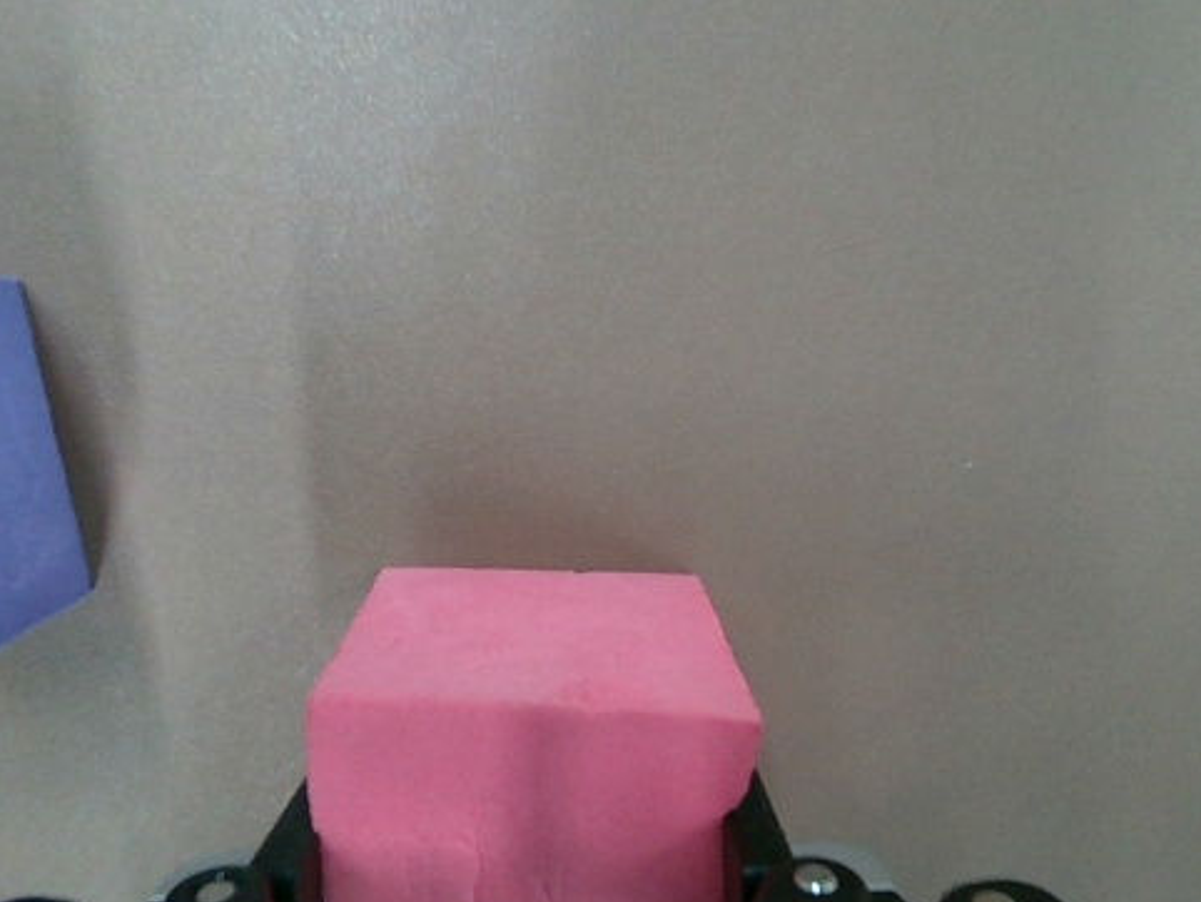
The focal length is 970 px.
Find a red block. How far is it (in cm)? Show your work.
Position in the image: (534, 738)
Edge pixels: (312, 801), (736, 801)
Size in pixels = 736 − 312 = 424 px
Real size ≈ 5.5 cm
Distance = focal length × real size / size in pixels = 970 × 5.5 / 424 = 12.6 cm
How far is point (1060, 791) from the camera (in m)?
0.193
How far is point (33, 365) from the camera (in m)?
0.171
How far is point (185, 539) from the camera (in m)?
0.179
